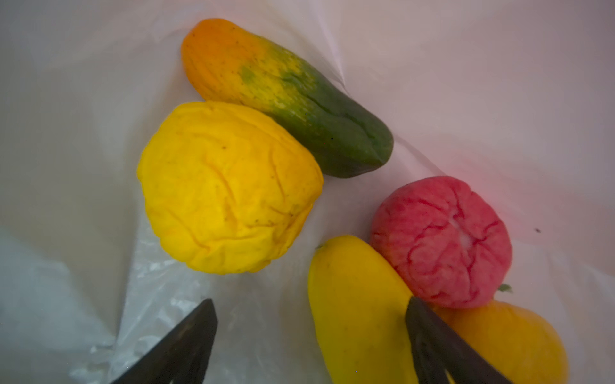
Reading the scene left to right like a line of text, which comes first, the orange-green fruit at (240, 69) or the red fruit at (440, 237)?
the orange-green fruit
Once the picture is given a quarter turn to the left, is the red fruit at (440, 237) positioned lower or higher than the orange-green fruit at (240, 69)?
higher
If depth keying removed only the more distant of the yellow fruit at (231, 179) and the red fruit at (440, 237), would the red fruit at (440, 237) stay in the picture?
no
